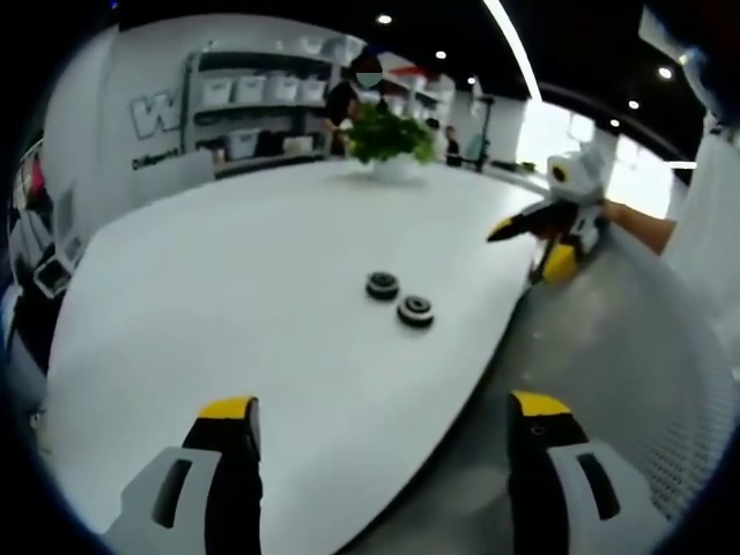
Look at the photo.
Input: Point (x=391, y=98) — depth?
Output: approximately 277.6 centimeters
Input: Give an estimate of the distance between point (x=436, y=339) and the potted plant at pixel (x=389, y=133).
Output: approximately 77.7 centimeters
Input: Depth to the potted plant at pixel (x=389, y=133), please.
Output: approximately 76.0 centimeters
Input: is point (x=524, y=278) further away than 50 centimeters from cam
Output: no
